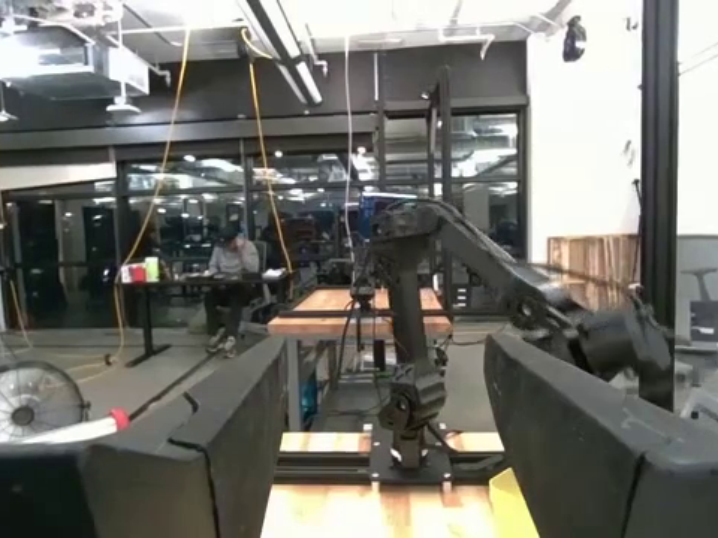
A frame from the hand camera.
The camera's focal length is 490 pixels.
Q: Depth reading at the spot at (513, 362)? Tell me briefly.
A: It's 0.09 metres away.
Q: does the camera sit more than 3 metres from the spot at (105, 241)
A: yes
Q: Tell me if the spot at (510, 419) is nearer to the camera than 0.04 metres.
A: no
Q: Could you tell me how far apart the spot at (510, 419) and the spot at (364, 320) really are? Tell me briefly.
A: Approximately 1.95 metres.
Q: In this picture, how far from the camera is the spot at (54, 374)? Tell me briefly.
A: I'd say 2.59 metres.
